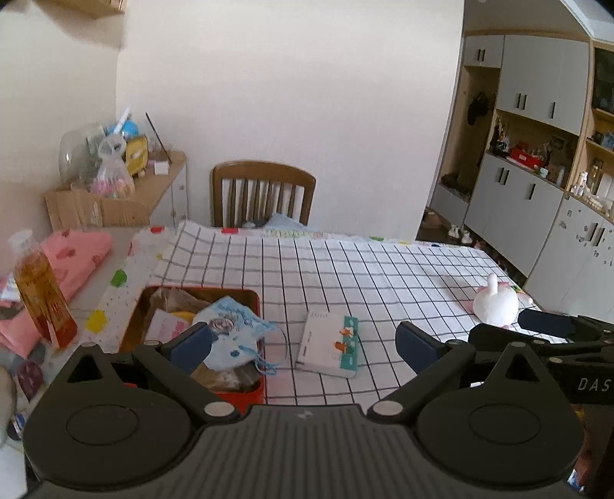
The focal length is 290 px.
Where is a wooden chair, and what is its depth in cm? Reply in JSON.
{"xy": [265, 192], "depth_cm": 127.3}
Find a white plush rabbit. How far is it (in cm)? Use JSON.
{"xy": [495, 303], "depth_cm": 47.0}
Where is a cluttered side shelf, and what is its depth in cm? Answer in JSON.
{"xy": [161, 180], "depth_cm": 88.9}
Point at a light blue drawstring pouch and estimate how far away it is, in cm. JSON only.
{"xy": [234, 330], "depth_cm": 33.6}
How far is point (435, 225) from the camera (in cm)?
288.6
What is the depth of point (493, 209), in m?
2.230
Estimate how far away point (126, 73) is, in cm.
88.1
